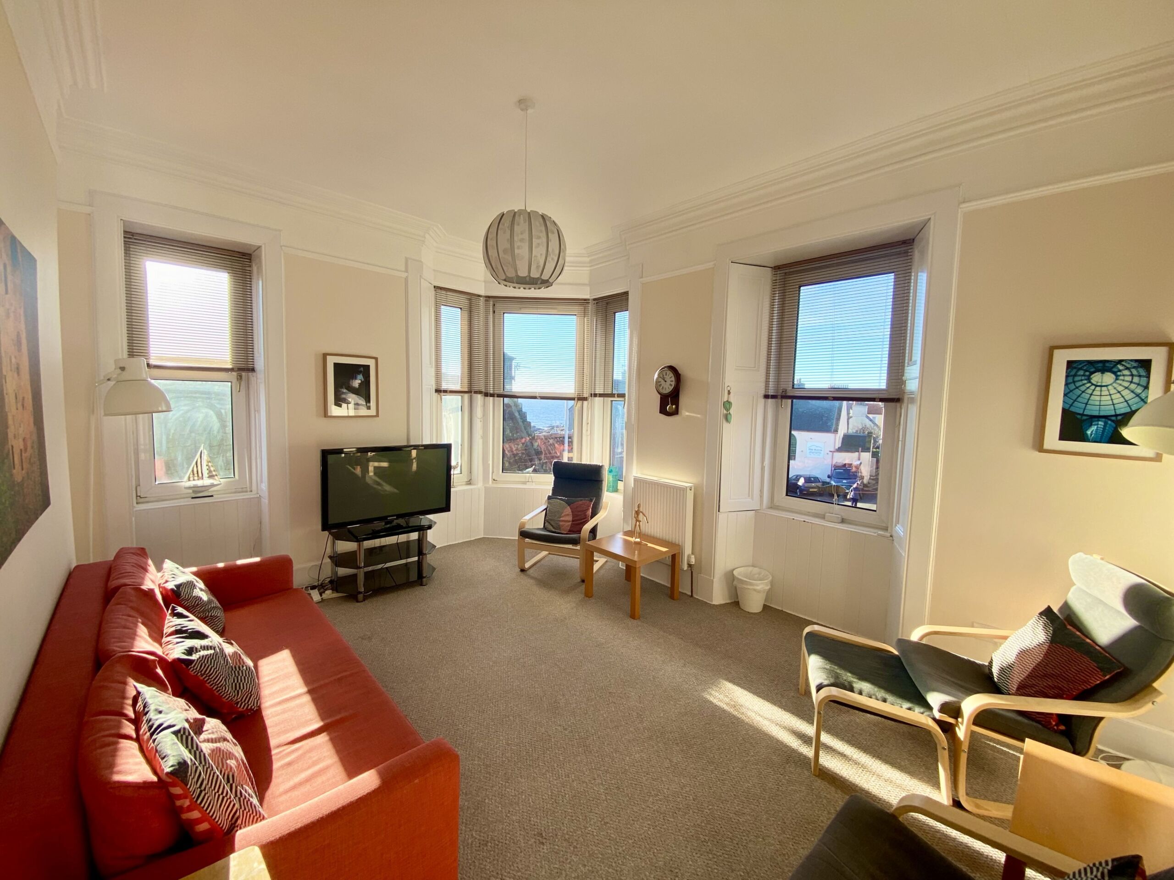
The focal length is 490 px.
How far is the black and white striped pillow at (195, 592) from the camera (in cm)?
211.1
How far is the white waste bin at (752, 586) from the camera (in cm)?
347.5
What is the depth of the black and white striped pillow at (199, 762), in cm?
110.4
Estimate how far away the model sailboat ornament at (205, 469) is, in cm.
340.4
